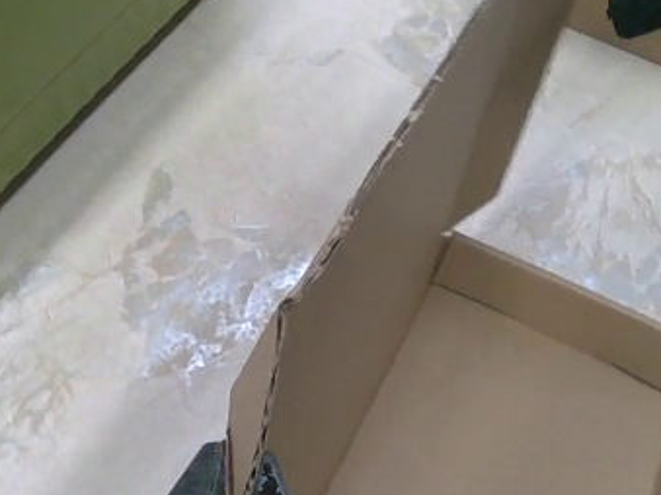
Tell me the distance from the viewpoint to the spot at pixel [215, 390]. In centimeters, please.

34.4

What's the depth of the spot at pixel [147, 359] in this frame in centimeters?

34.7

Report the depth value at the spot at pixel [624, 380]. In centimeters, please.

35.2

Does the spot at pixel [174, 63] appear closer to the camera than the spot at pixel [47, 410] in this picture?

no

